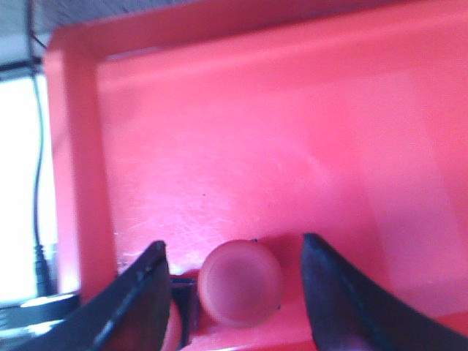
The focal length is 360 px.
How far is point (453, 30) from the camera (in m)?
0.260
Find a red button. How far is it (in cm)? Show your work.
Location: (241, 281)
Edge pixels: (239, 240), (239, 327)
Apparent span = 327 - 240 = 87 px
Real span ≈ 3.7 cm
Depth = focal length * real span / apparent span = 360 * 3.7 / 87 = 15.3 cm
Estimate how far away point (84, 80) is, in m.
0.259
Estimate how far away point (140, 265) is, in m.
0.095
